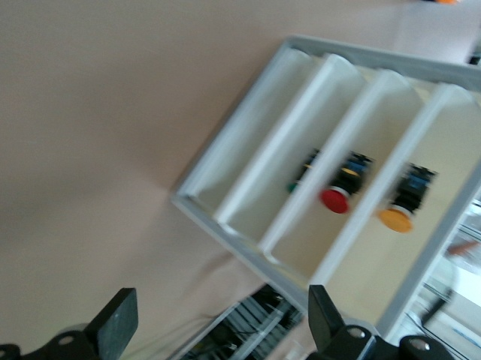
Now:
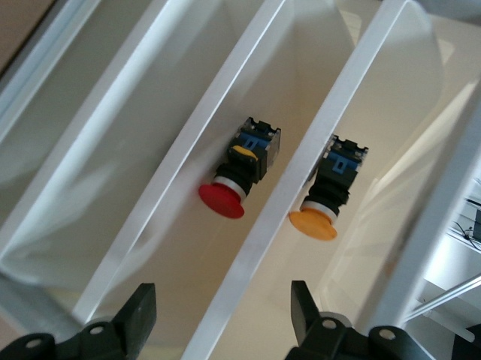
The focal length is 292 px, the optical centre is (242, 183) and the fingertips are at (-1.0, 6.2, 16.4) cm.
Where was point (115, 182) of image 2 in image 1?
[268, 186]
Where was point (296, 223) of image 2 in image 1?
[383, 218]
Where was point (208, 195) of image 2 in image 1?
[325, 196]
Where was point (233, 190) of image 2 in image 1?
[341, 193]
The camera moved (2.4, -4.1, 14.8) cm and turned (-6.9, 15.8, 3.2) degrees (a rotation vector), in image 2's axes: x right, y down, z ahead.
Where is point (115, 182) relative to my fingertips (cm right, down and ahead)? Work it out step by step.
Match in image 1: (268, 186)
Lens distortion: small
Corrected for the turn = (268, 186) rotated by (6.9, -15.8, -3.2) degrees = (186, 151)
Shift in x = 186 - 115 = 71 px
Pixels from centre = 186 - 242 = -56 px
Depth = (focal length * move right - pixels from centre * move ahead) / shift = (292 * 2.4 - (-56) * 14.8) / 71 = (700.8 - (-828.8)) / 71 = 1529.6 / 71 = 21.5 cm
Right of the camera = (x - centre x) * depth / focal length = (115 - 242) * 21.5 / 292 = -9.4 cm
Down from the camera = (y - centre y) * depth / focal length = (182 - 183) * 21.5 / 292 = -0.1 cm
Offset = (right, down, depth) - fingertips = (-9.4, -0.1, 21.5) - (-1.0, 6.2, 16.4) = (-8.4, -6.3, 5.1) cm
Would the fingertips close on that exact spot? no
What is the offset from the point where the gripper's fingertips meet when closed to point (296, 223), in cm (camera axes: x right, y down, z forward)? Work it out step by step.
Match in image 1: (383, 218)
Lens distortion: small
Corrected for the turn = (383, 218) rotated by (6.9, -15.8, -3.2) degrees = (293, 176)
Shift in y = 176 - 223 = -47 px
Pixels from centre = 176 - 183 = -7 px
Depth = (focal length * move down - pixels from centre * move ahead) / shift = (292 * (-4.1) - (-7) * 14.8) / (-47) = (-1197.2 - (-103.6)) / (-47) = -1093.6 / (-47) = 23.3 cm
Right of the camera = (x - centre x) * depth / focal length = (296 - 242) * 23.3 / 292 = 4.3 cm
Down from the camera = (y - centre y) * depth / focal length = (223 - 183) * 23.3 / 292 = 3.2 cm
Offset = (right, down, depth) - fingertips = (4.3, 3.2, 23.3) - (-1.0, 6.2, 16.4) = (5.3, -3.0, 6.9) cm
Would the fingertips close on that exact spot? no
